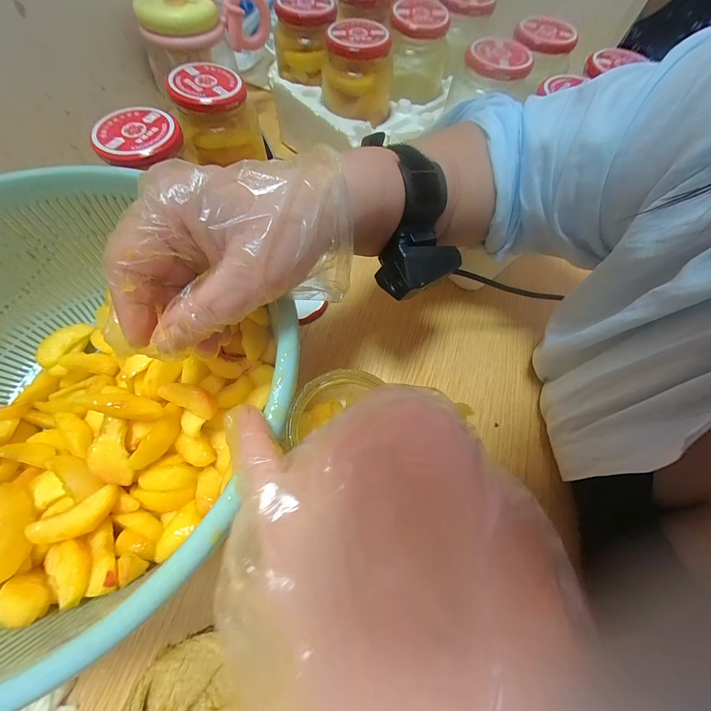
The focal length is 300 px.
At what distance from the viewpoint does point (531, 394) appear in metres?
0.307

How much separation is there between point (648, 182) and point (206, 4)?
0.522 meters

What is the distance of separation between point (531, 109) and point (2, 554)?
1.500ft

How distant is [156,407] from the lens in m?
0.201

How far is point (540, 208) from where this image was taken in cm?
22.4

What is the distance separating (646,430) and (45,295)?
1.588ft

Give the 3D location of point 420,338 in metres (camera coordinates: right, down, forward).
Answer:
(0.071, -0.018, 0.326)

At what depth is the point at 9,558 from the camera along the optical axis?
0.176 m

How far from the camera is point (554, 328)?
10.56 inches

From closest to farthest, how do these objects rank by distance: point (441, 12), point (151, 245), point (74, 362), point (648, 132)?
1. point (151, 245)
2. point (648, 132)
3. point (74, 362)
4. point (441, 12)

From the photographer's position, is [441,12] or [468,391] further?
[441,12]

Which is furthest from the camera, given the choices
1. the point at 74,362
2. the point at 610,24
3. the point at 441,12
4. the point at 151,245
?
the point at 610,24

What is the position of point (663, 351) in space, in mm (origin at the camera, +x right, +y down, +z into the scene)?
(177, -3, 173)

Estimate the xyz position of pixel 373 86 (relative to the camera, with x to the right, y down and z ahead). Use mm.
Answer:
(20, -304, 340)

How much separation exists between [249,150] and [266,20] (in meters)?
0.272

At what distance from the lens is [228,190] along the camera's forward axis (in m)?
0.136

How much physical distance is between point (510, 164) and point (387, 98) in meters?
0.239

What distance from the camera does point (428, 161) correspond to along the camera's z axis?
20.4 centimetres

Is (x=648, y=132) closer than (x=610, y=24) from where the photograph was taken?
Yes

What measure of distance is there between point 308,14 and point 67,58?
27.4cm

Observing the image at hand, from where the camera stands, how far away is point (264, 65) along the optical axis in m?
0.482

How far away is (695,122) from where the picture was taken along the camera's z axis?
5.95 inches
